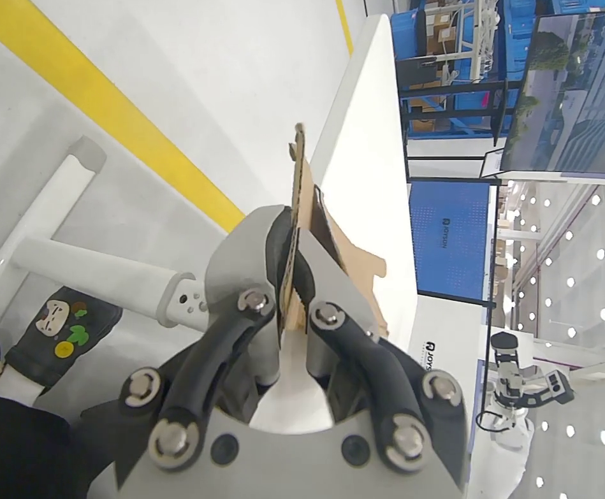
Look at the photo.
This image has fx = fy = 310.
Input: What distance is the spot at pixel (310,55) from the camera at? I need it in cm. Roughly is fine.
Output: 142 centimetres
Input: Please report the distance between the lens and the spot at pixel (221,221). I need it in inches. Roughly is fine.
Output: 40 inches
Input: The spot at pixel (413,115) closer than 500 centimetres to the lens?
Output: yes
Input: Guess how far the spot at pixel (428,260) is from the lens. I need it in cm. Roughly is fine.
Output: 367 centimetres
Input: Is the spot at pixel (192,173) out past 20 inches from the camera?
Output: yes
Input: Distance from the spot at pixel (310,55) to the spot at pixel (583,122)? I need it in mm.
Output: 2112 millimetres
